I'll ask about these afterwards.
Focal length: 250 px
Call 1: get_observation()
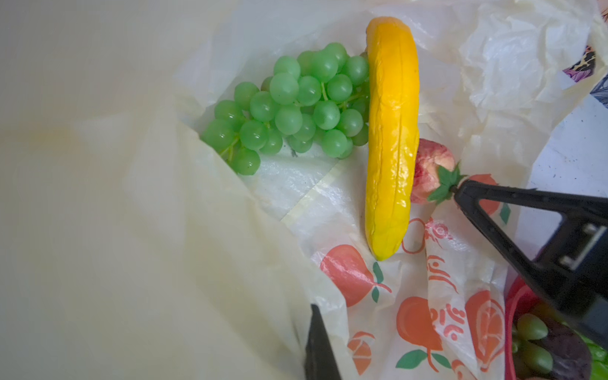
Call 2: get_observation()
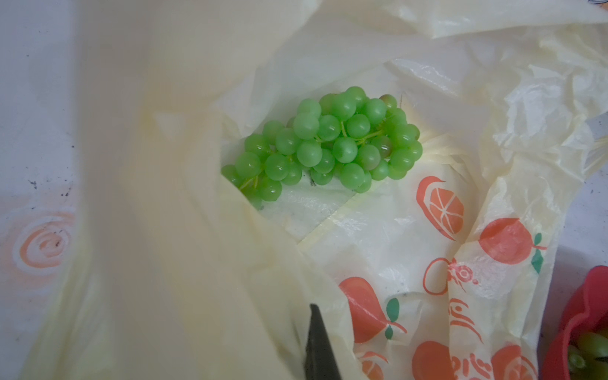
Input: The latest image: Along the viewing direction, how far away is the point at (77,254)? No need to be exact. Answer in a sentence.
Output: The depth of the point at (77,254) is 153 mm.
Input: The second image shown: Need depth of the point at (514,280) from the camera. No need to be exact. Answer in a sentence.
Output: Looking through the camera, the point at (514,280) is about 199 mm away.
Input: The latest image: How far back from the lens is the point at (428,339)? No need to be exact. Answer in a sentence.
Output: Looking through the camera, the point at (428,339) is about 200 mm away.
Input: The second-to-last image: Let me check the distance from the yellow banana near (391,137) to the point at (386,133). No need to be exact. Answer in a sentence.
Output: The point at (386,133) lies at a distance from the yellow banana near (391,137) of about 5 mm.
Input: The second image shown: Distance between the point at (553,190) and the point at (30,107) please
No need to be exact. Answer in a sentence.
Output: The point at (553,190) and the point at (30,107) are 392 mm apart.
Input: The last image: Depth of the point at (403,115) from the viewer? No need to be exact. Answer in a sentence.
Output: The point at (403,115) has a depth from the camera of 195 mm.
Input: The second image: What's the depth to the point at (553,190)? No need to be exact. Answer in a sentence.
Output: The distance between the lens and the point at (553,190) is 199 mm.
